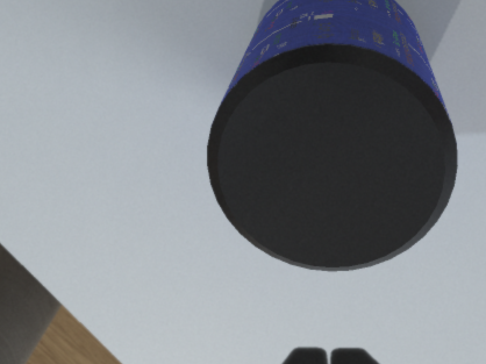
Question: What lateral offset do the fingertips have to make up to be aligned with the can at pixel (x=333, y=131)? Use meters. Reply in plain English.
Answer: Something like 0.009 m to the right.

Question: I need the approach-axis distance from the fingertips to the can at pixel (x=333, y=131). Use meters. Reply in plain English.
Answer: Close to 0.098 m.

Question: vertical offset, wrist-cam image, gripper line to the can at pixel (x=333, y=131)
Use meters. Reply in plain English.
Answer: Jog 0.002 m up.

